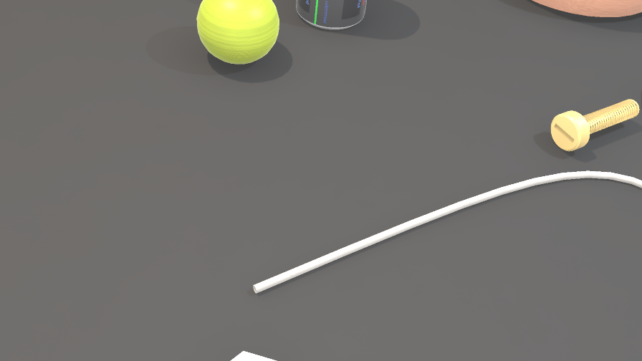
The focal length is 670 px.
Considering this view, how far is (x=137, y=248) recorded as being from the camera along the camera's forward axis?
43.0 cm

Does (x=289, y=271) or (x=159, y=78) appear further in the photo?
(x=159, y=78)

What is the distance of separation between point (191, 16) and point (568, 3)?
0.372 metres

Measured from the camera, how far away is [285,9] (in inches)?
25.30

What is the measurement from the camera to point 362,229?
45.8cm

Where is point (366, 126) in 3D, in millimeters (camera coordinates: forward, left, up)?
(534, -36, 43)

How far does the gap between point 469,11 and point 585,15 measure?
0.122 m

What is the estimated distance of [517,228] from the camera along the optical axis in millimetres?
472

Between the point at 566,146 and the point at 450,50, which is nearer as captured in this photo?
the point at 566,146

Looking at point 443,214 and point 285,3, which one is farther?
point 285,3

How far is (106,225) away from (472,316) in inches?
9.51

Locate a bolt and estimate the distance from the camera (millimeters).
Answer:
(580, 127), 513 millimeters

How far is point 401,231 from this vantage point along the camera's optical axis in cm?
45.6

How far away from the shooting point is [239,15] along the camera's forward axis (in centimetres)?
53.0

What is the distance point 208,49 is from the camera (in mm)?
553

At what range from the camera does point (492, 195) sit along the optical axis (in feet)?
1.594

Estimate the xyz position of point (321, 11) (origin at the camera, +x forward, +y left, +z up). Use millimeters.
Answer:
(609, 0, 153)

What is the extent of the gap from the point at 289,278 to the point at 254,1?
236mm
